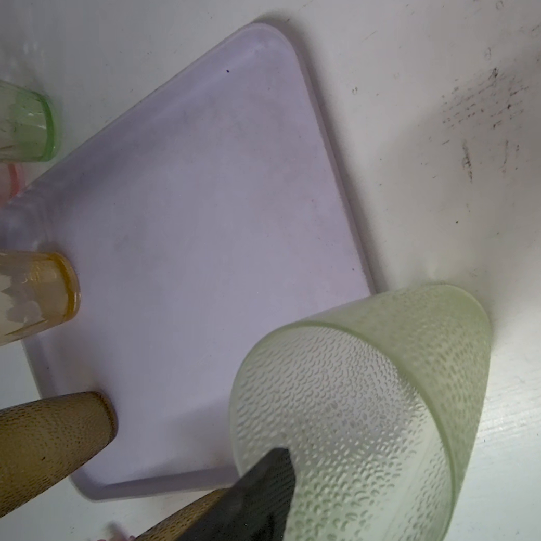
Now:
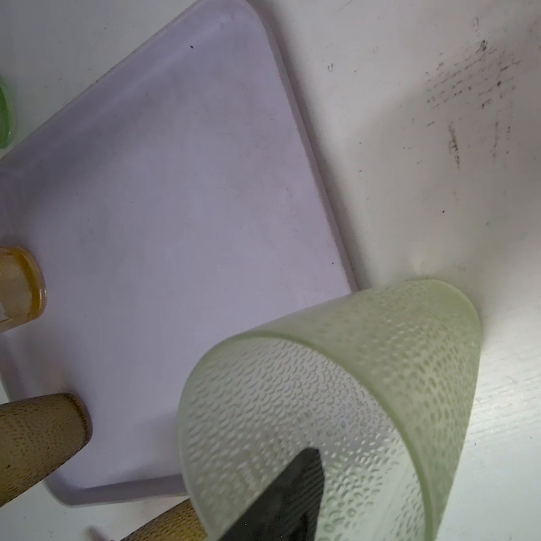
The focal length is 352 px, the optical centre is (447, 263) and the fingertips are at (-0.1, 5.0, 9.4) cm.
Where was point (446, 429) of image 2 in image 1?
[465, 411]
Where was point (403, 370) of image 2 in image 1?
[429, 357]
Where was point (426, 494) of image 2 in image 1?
[450, 460]
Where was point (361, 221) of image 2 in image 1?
[380, 231]
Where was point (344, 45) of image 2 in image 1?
[367, 71]
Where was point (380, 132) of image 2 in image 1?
[399, 149]
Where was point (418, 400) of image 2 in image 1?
[442, 382]
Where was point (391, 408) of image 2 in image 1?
[421, 386]
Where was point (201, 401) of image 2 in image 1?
[249, 385]
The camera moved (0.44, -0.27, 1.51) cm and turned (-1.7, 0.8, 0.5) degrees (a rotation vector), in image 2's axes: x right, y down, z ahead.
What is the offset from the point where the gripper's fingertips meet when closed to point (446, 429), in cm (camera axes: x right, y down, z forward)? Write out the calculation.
Match in image 1: (465, 411)
Lens distortion: small
With the camera's turn undone = (465, 411) rotated by (1.7, -0.8, -0.5) degrees = (461, 399)
Parallax in y = 399 − 429 = -30 px
Pixels from centre = 399 − 263 = 136 px
Depth = (focal length × move down − pixels from centre × move ahead) / parallax = (352 × (-0.27) − 136 × 1.51) / (-30) = (-95.04 − 205.36) / (-30) = -300.4 / (-30) = 10.0 cm
Right of the camera ≈ 0.0 cm
Down from the camera ≈ 4.4 cm
From the fingertips = (right, down, depth) − fingertips = (0.0, 4.4, 10.0) − (-0.1, 5.0, 9.4) = (0.1, -0.6, 0.6) cm
Is that point where the fingertips would close? maybe
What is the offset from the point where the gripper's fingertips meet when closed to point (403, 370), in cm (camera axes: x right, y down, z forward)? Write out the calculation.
Match in image 1: (429, 357)
Lens distortion: small
With the camera's turn undone = (429, 357) rotated by (1.7, -0.8, -0.5) degrees = (425, 346)
Parallax in y = 346 − 370 = -24 px
Pixels from centre = 346 − 263 = 83 px
Depth = (focal length × move down − pixels from centre × move ahead) / parallax = (352 × (-0.27) − 83 × 1.51) / (-24) = (-95.04 − 125.33) / (-24) = -220.37 / (-24) = 9.2 cm
Right of the camera ≈ -1.1 cm
Down from the camera ≈ 2.6 cm
From the fingertips = (right, down, depth) − fingertips = (-1.1, 2.6, 9.2) − (-0.1, 5.0, 9.4) = (-1.0, -2.4, -0.2) cm
Is that point where the fingertips would close? no
